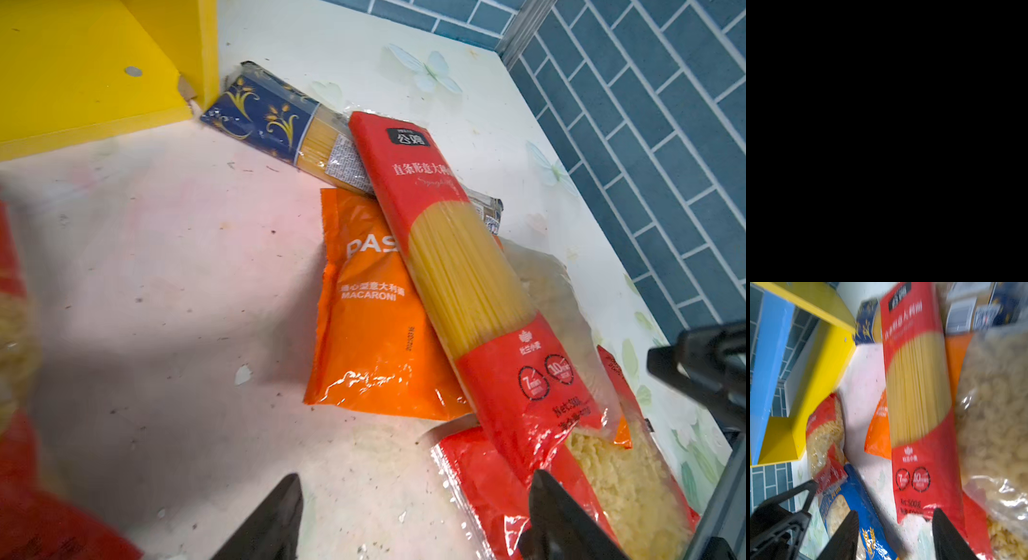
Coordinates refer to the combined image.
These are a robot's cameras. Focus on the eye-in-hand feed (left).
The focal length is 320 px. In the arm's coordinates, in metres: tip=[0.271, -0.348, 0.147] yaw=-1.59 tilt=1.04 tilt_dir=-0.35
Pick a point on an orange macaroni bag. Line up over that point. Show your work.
Orange macaroni bag: pixel (368, 333)
Spot straight below the gripper: (302, 486)
Gap right in the image: about 0.019 m
Gap up in the image: about 0.081 m
Image right, in the arm's axes = (cos(yaw), sin(yaw)) = (cos(-1.59), sin(-1.59)) = (-0.019, -1.000)
Image up, in the arm's axes = (-sin(yaw), cos(yaw)) = (1.000, -0.019)
Move = gap right * image right + gap up * image up = 0.019 * (-0.019, -1.000) + 0.081 * (1.000, -0.019) = (0.081, -0.021) m
New position = tip + move = (0.271, -0.348) + (0.081, -0.021) = (0.352, -0.369) m
Distance to move = sqrt(0.081^2 + (-0.021)^2) = 0.084 m
Lined up already (within 0.02 m)? 0.084 >= 0.02, so no
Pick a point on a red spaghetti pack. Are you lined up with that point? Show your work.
Red spaghetti pack: pixel (463, 278)
Spot straight below the gripper: (302, 486)
Gap right in the image: about 0.073 m
Gap up in the image: about 0.117 m
Image right, in the arm's axes = (cos(yaw), sin(yaw)) = (cos(-1.59), sin(-1.59)) = (-0.019, -1.000)
Image up, in the arm's axes = (-sin(yaw), cos(yaw)) = (1.000, -0.019)
Move = gap right * image right + gap up * image up = 0.073 * (-0.019, -1.000) + 0.117 * (1.000, -0.019) = (0.116, -0.075) m
New position = tip + move = (0.271, -0.348) + (0.116, -0.075) = (0.387, -0.423) m
Distance to move = sqrt(0.116^2 + (-0.075)^2) = 0.138 m
Lined up (within 0.02 m)? 0.138 >= 0.02, so no
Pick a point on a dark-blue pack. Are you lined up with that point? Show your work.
Dark-blue pack: pixel (264, 114)
Spot straight below the gripper: (302, 486)
Gap right in the image: about -0.075 m
Gap up in the image: about 0.248 m
Image right, in the arm's axes = (cos(yaw), sin(yaw)) = (cos(-1.59), sin(-1.59)) = (-0.019, -1.000)
Image up, in the arm's axes = (-sin(yaw), cos(yaw)) = (1.000, -0.019)
Move = gap right * image right + gap up * image up = -0.075 * (-0.019, -1.000) + 0.248 * (1.000, -0.019) = (0.249, 0.070) m
New position = tip + move = (0.271, -0.348) + (0.249, 0.070) = (0.520, -0.278) m
Distance to move = sqrt(0.249^2 + 0.070^2) = 0.259 m
Lined up (within 0.02 m)? 0.259 >= 0.02, so no
